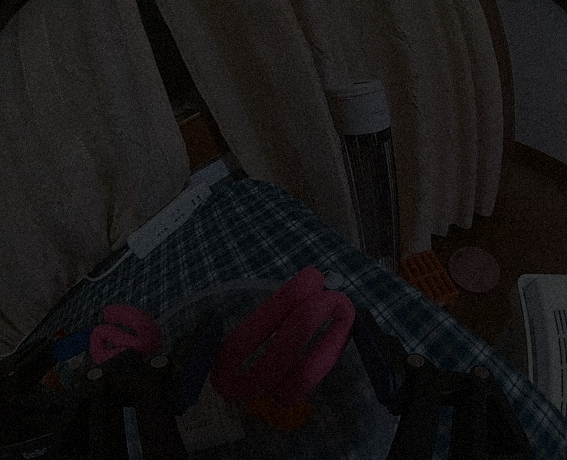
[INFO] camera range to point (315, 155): 17.2 inches
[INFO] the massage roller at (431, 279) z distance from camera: 31.4 inches
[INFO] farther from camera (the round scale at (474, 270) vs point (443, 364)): The round scale at (474, 270)
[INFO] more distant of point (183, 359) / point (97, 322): Point (97, 322)
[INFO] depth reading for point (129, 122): 11.1 inches
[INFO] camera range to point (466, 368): 4.1 inches
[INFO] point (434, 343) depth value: 5.0 inches
